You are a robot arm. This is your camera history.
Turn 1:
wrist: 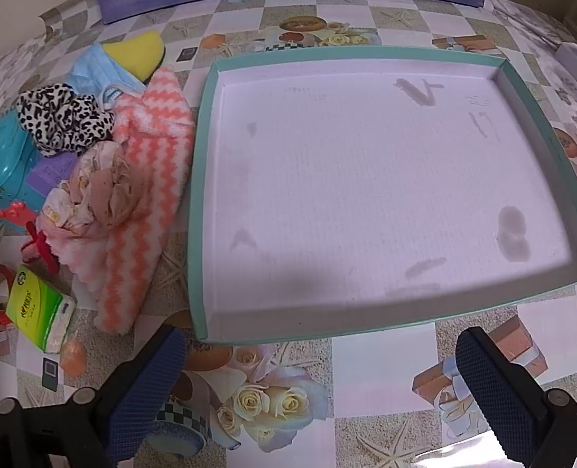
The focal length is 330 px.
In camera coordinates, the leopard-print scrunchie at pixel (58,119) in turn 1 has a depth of 19.2 cm.
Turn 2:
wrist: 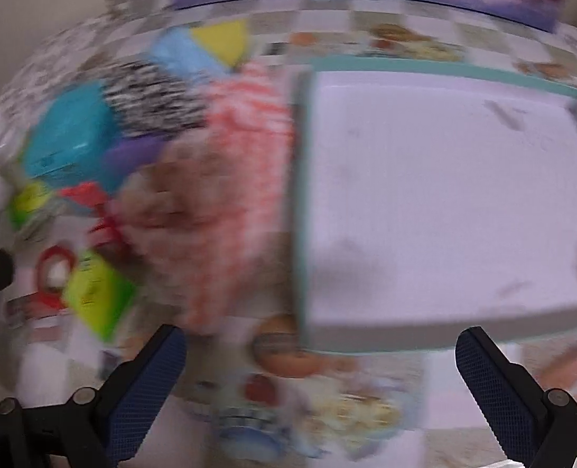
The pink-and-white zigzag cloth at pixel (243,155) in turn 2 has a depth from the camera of 23.3 cm.
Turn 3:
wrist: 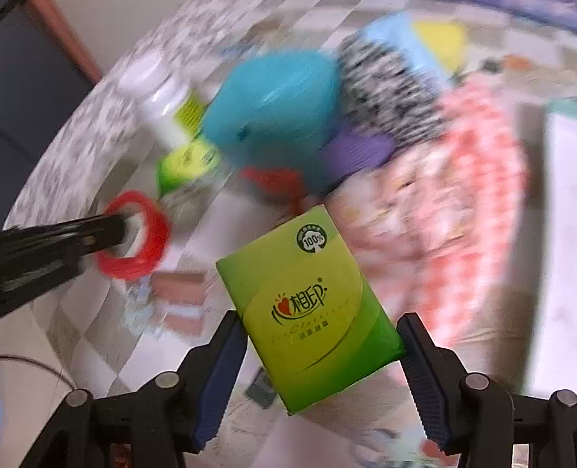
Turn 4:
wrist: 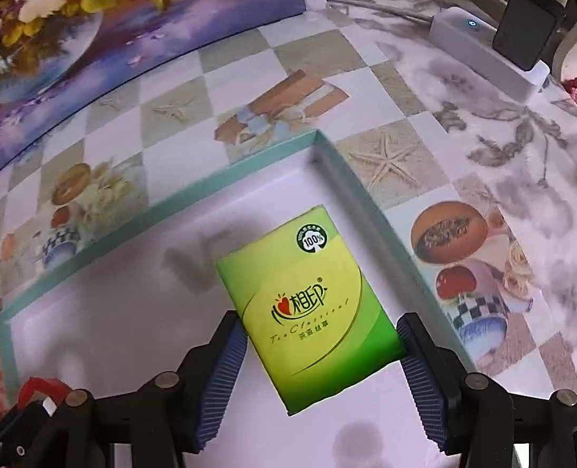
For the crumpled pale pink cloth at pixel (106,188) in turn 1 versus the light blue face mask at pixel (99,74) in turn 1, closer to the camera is the crumpled pale pink cloth.
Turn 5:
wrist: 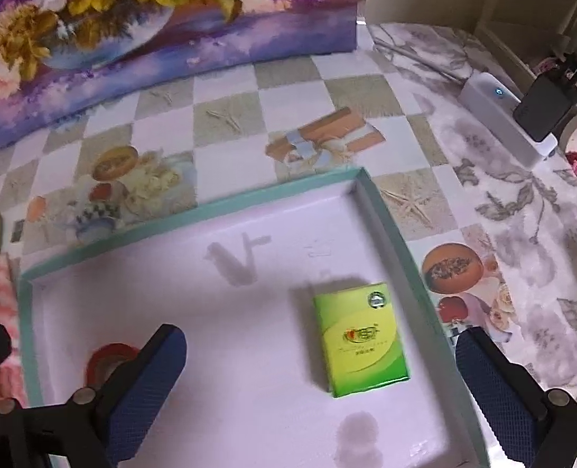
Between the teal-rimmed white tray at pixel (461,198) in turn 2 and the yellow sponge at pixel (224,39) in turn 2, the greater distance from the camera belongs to the yellow sponge.
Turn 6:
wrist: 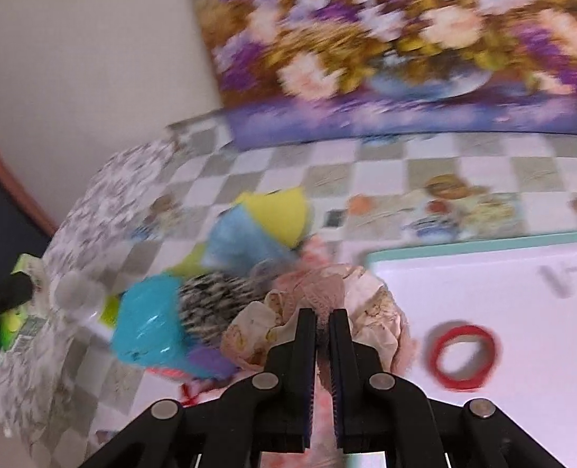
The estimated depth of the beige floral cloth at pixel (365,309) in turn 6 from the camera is 11.6 cm.
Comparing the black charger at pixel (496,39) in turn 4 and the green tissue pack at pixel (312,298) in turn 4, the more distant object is the black charger.
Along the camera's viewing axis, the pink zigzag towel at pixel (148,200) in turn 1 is 22.1 cm out.
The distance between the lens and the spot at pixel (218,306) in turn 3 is 22.2 cm.
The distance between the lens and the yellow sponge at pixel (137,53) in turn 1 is 27.7 cm.
